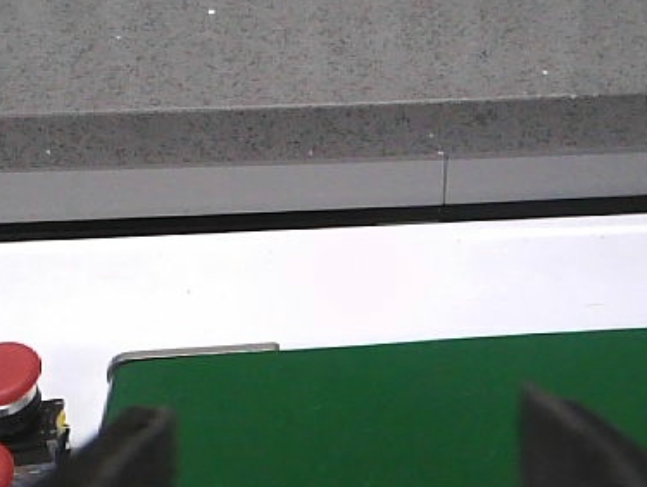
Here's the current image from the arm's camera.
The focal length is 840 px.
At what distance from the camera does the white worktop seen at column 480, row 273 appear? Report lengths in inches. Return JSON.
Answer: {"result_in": 21.3}
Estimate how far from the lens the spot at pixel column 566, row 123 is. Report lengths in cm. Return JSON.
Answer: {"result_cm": 53.8}
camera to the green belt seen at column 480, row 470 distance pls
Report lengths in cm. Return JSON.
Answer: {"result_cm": 33.9}
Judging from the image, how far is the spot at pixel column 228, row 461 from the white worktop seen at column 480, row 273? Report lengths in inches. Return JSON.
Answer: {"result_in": 9.8}
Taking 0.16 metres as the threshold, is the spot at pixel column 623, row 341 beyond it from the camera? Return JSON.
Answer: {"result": true}
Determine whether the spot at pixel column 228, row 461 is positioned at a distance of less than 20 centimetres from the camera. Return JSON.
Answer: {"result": false}
